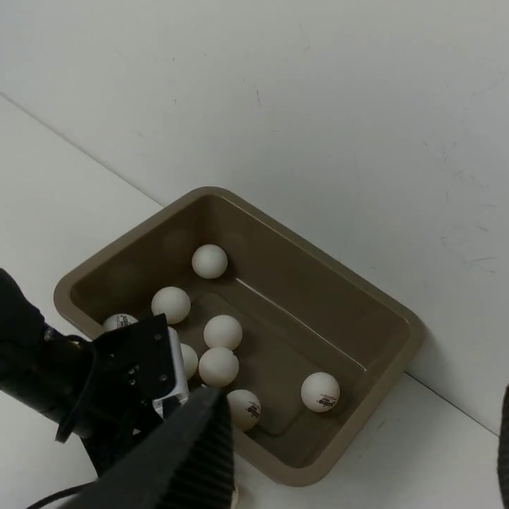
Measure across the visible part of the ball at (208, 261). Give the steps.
Physical size ~ 4.1 cm
Endpoints: (191, 261), (227, 261)
Size in pixels = 227 - 191 = 36 px
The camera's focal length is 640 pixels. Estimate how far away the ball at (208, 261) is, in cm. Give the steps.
Distance = focal length * physical size / size in pixels = 640 * 4.1 / 36 = 72.9 cm
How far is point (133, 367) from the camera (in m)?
0.485
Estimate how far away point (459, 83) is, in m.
0.492
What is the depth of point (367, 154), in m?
0.585
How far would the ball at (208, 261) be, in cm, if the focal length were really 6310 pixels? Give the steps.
Distance = focal length * physical size / size in pixels = 6310 * 4.1 / 36 = 718.6 cm
